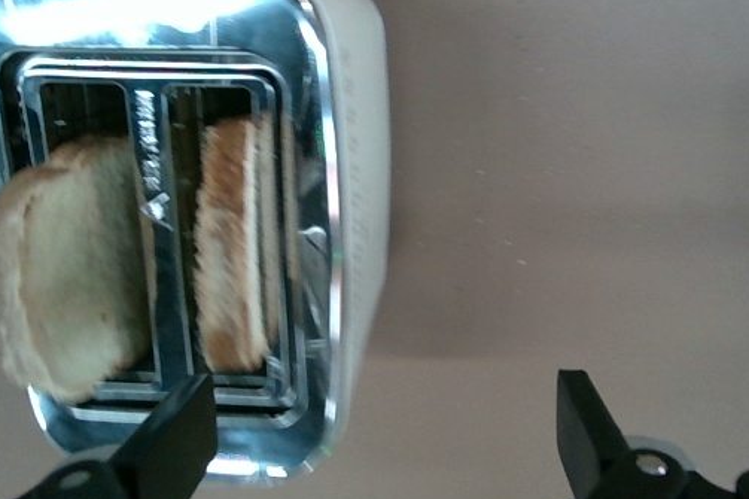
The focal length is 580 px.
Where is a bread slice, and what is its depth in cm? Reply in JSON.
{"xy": [58, 268], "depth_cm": 21.8}
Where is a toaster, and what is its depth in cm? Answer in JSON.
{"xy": [145, 37], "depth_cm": 21.7}
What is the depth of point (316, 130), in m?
0.228
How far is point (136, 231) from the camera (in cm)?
25.4
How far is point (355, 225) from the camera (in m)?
0.265
